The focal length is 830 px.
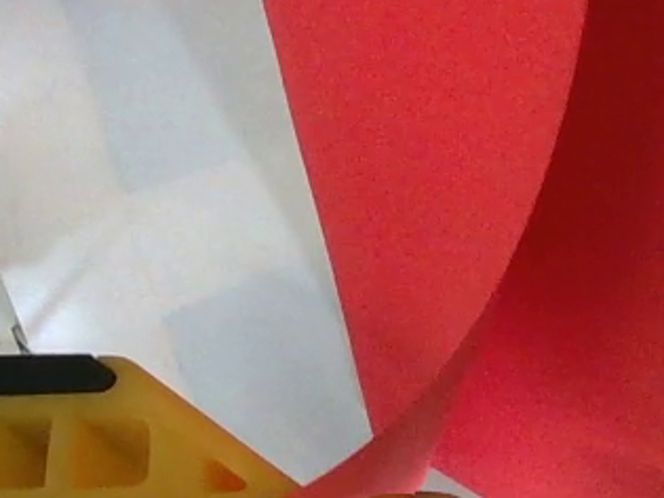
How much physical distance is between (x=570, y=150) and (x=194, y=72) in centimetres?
11.8

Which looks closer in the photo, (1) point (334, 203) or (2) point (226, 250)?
(1) point (334, 203)

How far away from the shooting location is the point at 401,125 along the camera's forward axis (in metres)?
0.135

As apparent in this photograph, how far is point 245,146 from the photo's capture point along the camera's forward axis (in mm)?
192

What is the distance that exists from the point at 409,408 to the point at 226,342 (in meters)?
0.113

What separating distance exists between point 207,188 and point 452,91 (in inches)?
4.46

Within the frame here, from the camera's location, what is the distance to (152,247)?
288 millimetres

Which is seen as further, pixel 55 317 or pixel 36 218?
pixel 55 317

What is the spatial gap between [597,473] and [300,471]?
13.4 centimetres

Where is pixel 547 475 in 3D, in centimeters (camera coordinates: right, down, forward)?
(3.6, 3.8, 13.6)

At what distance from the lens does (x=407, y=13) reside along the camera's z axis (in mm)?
123

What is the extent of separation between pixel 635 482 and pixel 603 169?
0.157 feet

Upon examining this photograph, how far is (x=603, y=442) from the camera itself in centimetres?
12.0

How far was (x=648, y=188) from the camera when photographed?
0.096 m

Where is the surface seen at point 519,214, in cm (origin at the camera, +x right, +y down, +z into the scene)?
(2.7, -0.5, 11.8)

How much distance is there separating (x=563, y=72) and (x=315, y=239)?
87mm

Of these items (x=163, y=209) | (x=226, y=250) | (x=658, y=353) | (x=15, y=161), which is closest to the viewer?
(x=658, y=353)

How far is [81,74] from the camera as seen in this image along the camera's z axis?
0.926 feet

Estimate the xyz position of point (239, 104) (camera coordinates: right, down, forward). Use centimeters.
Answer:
(-2.0, -3.2, 18.6)

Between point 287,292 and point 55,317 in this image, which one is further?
point 55,317

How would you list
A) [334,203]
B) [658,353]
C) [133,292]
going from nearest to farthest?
1. [658,353]
2. [334,203]
3. [133,292]

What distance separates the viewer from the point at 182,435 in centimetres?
11.8

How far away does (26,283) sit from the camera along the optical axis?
57.7cm
